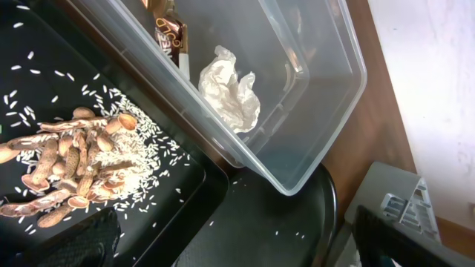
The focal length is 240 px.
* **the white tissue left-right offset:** Left 0.4 inches.
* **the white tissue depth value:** 9.9 inches.
